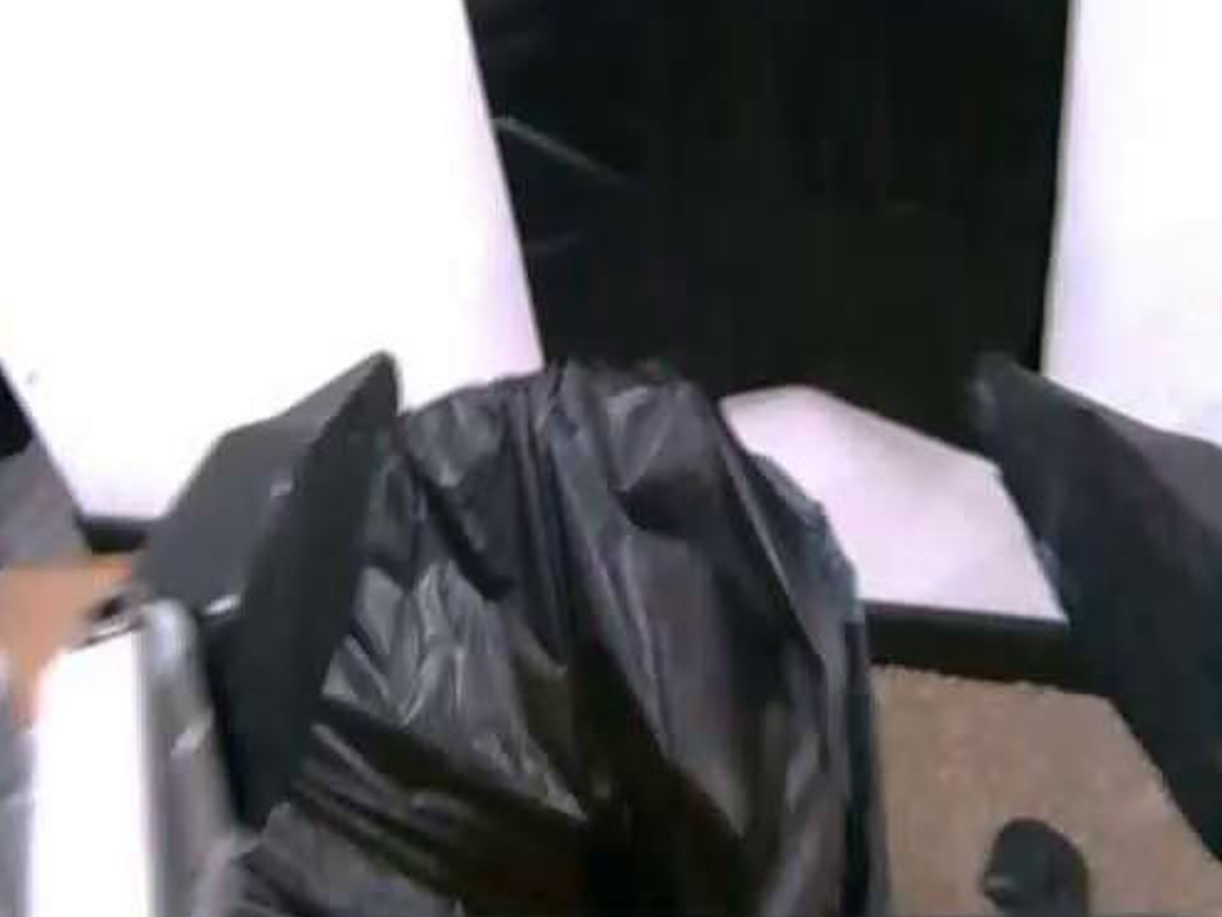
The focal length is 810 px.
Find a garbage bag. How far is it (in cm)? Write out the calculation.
Pixel: (769, 6)
Edges: (484, 75), (1057, 114)
Size in pixels = √((1057 − 484)² + (114 − 75)²) = 574 px
Actual size ≈ 29.6 cm
Distance from the camera = focal length × actual size ÷ size in pixels = 810 × 29.6 ÷ 574 = 41.8 cm
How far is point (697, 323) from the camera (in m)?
0.511
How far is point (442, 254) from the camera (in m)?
0.582
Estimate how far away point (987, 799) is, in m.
0.559
